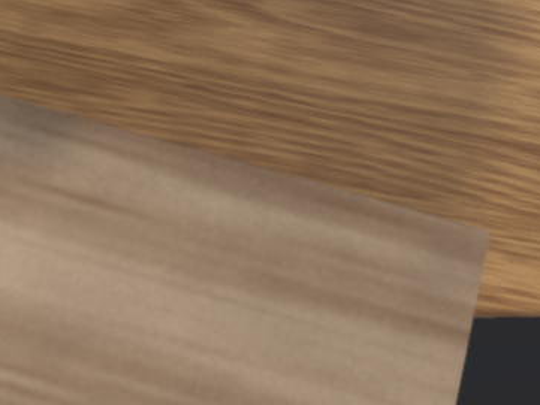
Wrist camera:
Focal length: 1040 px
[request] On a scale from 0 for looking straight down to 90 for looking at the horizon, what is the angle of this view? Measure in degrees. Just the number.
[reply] 22
